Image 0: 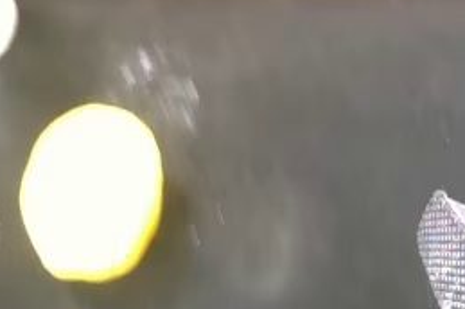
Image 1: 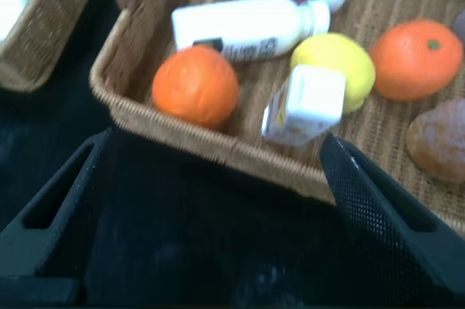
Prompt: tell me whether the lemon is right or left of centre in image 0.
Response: left

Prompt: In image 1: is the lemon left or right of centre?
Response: right

